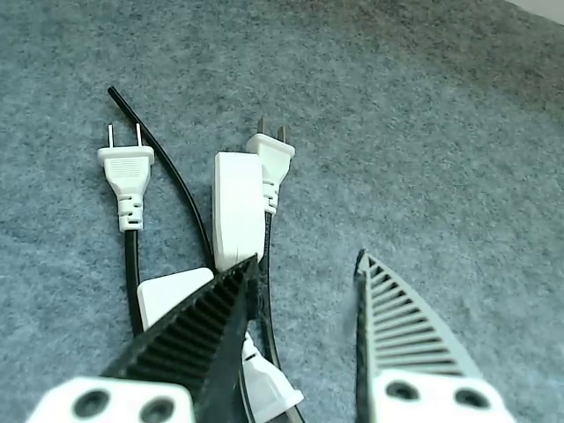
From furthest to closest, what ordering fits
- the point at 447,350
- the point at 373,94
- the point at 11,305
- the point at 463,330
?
the point at 373,94
the point at 463,330
the point at 11,305
the point at 447,350

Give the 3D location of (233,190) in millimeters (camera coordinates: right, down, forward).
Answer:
(-21, -10, 170)

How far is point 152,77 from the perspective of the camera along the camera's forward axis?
216 millimetres

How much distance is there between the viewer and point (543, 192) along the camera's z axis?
0.827ft

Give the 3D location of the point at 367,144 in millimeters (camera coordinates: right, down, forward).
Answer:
(50, -40, 234)

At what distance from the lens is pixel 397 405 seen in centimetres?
7.1

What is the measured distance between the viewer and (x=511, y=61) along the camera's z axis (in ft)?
0.968

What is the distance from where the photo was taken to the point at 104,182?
18.8 centimetres

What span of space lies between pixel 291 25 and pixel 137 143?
13.0cm

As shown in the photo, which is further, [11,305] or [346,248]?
[346,248]

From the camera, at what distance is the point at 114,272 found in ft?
0.569

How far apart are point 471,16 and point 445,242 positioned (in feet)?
0.638

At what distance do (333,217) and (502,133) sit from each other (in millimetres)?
142

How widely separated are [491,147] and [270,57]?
0.498 ft

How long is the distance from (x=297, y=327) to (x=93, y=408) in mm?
119

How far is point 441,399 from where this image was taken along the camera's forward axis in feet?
0.237

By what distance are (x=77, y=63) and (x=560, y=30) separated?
36.3 cm

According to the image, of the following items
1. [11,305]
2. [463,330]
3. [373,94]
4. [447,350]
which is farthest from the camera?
[373,94]

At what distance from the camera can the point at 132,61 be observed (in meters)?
0.217

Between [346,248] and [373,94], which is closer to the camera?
[346,248]

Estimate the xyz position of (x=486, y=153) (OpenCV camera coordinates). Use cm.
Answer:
(12.9, -3.8, 25.3)

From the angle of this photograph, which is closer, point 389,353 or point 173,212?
point 389,353

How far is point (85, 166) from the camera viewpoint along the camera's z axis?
0.189 m
